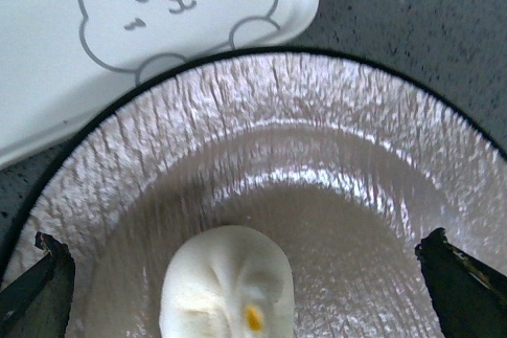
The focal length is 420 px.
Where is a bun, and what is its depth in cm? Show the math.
Pixel: (227, 314)
Endpoints: (160, 315), (293, 321)
Size in pixels = √((293 − 160)² + (321 − 315)²) = 133 px
True size ≈ 4.5 cm
Depth = focal length × true size ÷ size in pixels = 420 × 4.5 ÷ 133 = 14.2 cm
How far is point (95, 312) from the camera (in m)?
0.14
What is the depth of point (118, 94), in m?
0.20
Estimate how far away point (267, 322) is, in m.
0.13
